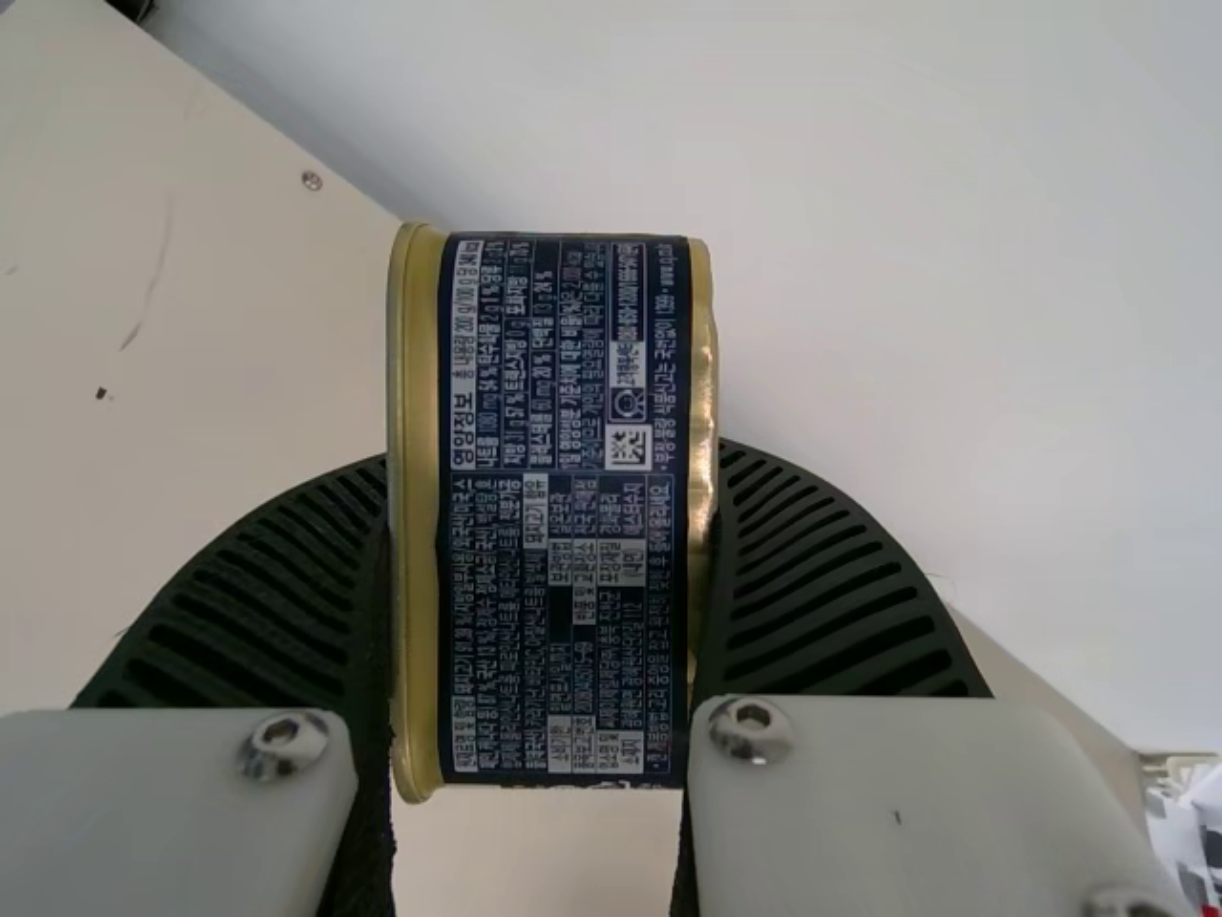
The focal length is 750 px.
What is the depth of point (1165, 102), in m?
0.472
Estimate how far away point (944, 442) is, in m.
0.799
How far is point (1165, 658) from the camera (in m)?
1.109
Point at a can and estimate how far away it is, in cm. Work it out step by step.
Position in the image: (554, 358)
Edge pixels: (551, 235), (551, 784)
Size in pixels = 784 − 235 = 549 px
Actual size ≈ 8.0 cm
Distance = focal length × actual size / size in pixels = 750 × 8.0 / 549 = 10.9 cm
